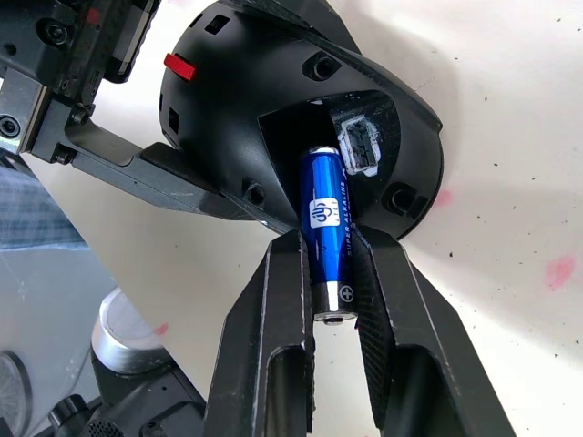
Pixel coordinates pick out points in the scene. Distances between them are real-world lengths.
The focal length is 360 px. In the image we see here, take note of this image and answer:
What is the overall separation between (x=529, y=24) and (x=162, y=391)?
0.324m

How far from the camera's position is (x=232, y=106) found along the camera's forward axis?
10.4cm

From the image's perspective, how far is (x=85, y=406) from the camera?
1.581ft

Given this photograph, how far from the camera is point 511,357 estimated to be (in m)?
0.101

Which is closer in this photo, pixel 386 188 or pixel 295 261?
pixel 295 261

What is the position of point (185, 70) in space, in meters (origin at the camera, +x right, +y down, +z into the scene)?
(-0.035, -0.046, 0.112)

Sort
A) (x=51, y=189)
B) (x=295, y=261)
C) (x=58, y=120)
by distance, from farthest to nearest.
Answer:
(x=51, y=189) > (x=58, y=120) > (x=295, y=261)

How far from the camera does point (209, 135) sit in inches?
4.30

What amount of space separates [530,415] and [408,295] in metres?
0.068

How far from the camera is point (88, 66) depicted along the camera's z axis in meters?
0.103

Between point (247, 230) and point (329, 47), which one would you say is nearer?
point (329, 47)

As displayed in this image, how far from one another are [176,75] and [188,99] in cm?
1.1

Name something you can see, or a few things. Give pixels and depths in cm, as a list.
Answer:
- battery (328, 228): 9.3 cm

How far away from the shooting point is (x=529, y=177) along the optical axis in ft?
0.328

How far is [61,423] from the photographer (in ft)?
1.496

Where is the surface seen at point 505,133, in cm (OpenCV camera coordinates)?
(6.0, -2.4, 10.3)

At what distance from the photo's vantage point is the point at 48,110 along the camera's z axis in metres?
0.097
